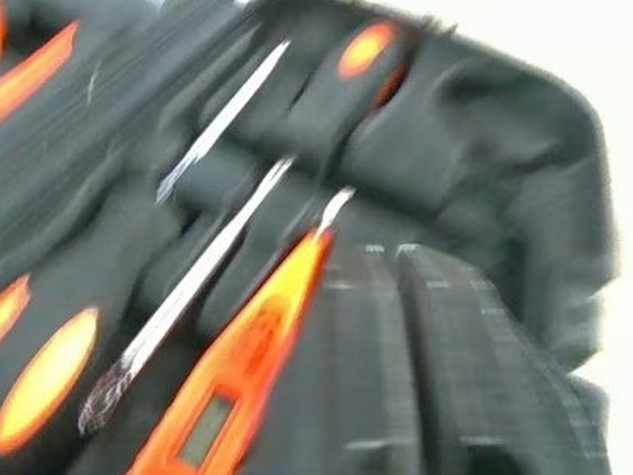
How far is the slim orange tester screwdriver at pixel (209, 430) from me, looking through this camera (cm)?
About 11.7 centimetres
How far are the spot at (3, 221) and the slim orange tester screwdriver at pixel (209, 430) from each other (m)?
About 0.065 metres
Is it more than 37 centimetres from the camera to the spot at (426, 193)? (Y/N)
N
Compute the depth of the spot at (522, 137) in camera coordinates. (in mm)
About 203 millimetres
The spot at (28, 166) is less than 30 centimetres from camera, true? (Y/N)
Y
